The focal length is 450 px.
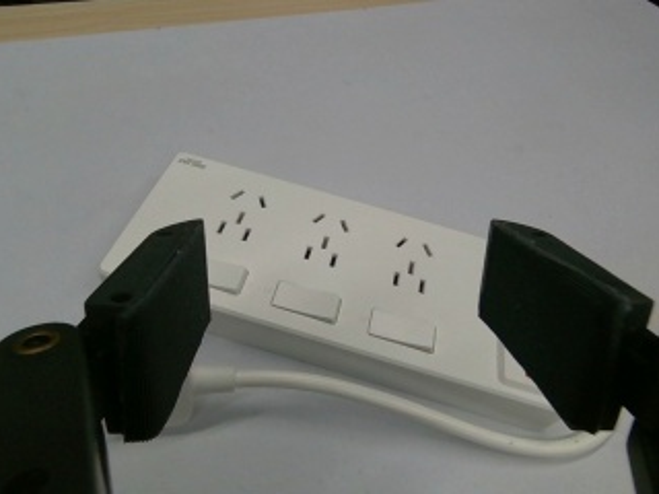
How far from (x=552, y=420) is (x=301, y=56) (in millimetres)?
305

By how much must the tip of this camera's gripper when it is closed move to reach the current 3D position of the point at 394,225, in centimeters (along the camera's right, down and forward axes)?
(2.7, -1.3, 12.5)

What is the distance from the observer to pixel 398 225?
238 millimetres

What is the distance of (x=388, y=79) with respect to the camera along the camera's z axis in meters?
0.359

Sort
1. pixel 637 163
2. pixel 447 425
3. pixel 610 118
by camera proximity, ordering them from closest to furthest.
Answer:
pixel 447 425 < pixel 637 163 < pixel 610 118

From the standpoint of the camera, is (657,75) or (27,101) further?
(657,75)

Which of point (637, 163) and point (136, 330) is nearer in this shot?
point (136, 330)

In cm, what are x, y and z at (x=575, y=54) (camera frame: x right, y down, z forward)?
(24.4, -19.1, 44.7)

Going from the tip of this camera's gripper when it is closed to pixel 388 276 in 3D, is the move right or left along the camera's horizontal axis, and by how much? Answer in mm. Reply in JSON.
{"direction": "right", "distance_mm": 21}

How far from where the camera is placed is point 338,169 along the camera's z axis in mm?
289

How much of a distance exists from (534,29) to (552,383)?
0.486 m

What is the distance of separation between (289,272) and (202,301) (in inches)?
4.38

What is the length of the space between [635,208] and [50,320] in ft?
1.196

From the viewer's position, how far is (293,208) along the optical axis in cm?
23.3

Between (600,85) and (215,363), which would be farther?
(600,85)

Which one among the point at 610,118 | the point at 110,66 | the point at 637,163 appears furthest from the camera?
the point at 610,118

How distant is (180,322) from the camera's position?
0.282 feet

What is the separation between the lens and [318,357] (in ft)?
0.657

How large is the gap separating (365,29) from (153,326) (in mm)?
393

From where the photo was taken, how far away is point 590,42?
47.2 cm

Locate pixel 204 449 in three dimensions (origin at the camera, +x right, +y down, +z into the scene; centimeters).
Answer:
(-5.0, 8.2, 17.8)

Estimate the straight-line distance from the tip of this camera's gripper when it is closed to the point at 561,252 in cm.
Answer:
4.5

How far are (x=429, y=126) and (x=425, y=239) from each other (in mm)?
131

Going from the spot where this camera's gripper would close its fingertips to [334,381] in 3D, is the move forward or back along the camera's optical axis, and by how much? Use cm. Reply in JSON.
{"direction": "forward", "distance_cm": 7.3}

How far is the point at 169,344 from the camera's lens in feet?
0.266

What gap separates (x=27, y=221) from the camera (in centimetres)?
23.1

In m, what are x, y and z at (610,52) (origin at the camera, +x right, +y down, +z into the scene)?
(0.288, -0.200, 0.464)
